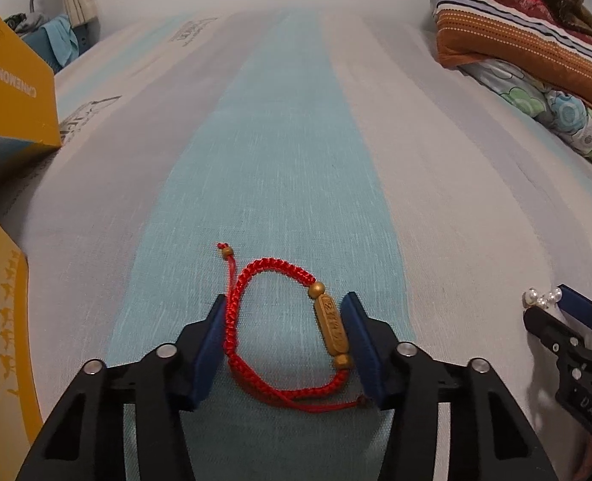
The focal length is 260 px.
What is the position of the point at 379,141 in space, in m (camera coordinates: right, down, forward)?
(0.074, -0.086, 0.211)

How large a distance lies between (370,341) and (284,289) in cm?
5.0

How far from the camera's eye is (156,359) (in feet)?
0.224

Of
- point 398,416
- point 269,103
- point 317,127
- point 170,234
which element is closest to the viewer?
point 398,416

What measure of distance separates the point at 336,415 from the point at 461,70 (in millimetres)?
837

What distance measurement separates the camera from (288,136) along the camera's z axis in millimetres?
206

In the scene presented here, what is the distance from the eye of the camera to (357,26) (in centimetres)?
58.8

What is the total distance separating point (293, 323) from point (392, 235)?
0.077 meters

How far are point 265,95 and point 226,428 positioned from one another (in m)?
0.302

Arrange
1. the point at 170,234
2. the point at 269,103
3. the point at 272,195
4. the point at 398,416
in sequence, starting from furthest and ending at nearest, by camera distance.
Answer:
1. the point at 269,103
2. the point at 272,195
3. the point at 170,234
4. the point at 398,416

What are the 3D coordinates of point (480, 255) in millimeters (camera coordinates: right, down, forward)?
(120, 10, 139)

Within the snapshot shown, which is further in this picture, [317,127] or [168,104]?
[168,104]

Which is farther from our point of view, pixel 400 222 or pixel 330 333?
pixel 400 222

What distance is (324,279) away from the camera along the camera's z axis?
4.93 inches

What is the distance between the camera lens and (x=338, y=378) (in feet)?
0.314

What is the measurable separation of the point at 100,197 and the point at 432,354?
0.760 feet

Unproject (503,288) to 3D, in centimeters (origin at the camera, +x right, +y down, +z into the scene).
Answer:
(13.1, 3.0, 12.5)

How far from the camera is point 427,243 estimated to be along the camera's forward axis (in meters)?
0.143

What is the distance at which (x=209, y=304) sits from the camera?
0.113m

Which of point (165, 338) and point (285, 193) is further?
point (285, 193)

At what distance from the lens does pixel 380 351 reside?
0.077 metres

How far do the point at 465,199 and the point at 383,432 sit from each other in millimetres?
172

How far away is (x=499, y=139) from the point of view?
27.0cm
